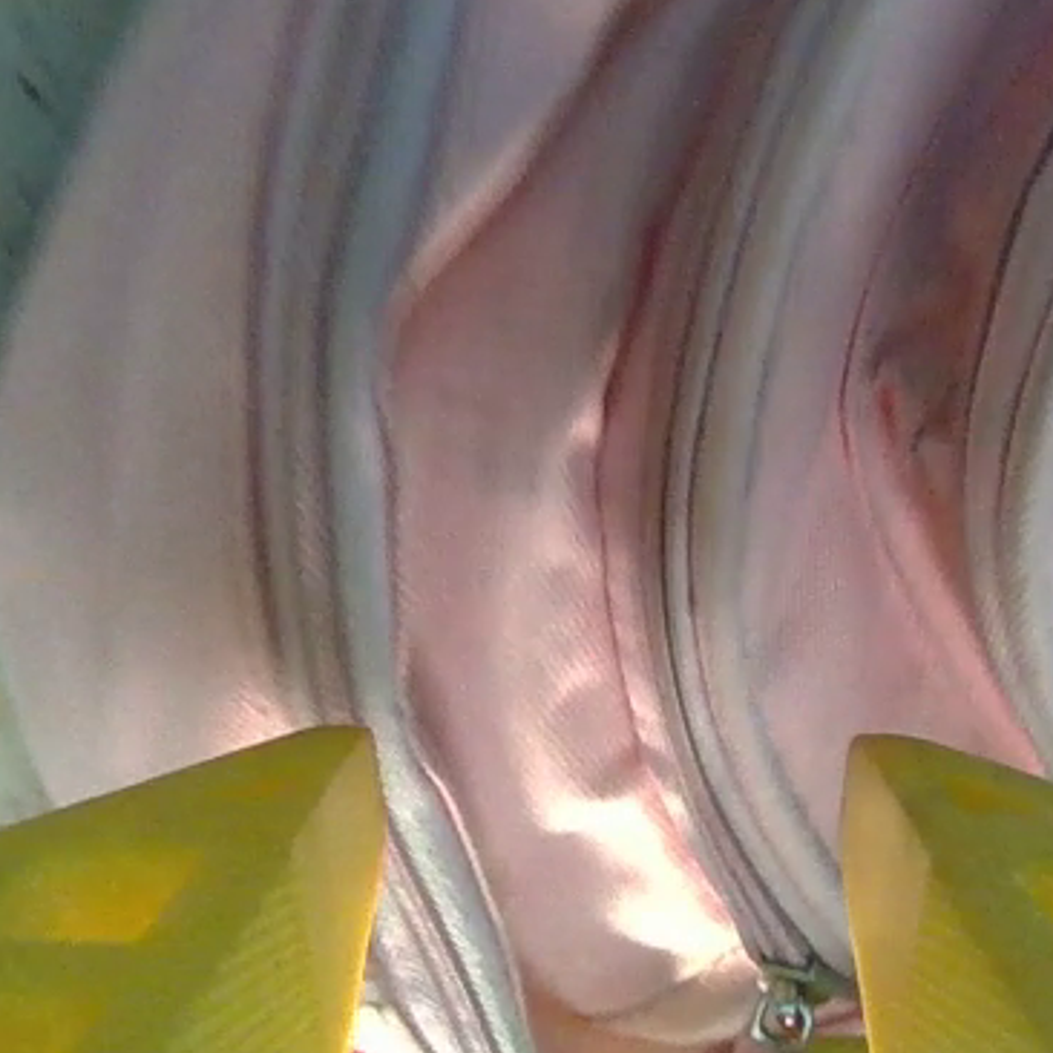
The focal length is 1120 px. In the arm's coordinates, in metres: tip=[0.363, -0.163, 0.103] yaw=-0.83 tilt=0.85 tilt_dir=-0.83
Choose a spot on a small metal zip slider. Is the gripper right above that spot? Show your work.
Small metal zip slider: at (783, 1017)
Where the gripper would land: (375, 629)
Offset right in the image ≈ 0.037 m
Offset up in the image ≈ -0.073 m
Image right, in the arm's axes = (cos(yaw), sin(yaw)) = (cos(-0.83), sin(-0.83)) = (0.675, -0.738)
Image up, in the arm's axes = (-sin(yaw), cos(yaw)) = (0.738, 0.675)
Move = offset right × image right + offset up × image up = 0.037 × (0.675, -0.738) + (-0.073) × (0.738, 0.675) = (-0.029, -0.077) m
Goal = tip + move = (0.363, -0.163) + (-0.029, -0.077) = (0.334, -0.240) m
Distance to move = √((-0.029)² + (-0.077)²) = 0.082 m
Lined up (within 0.02 m)? 0.082 ≥ 0.02, so no
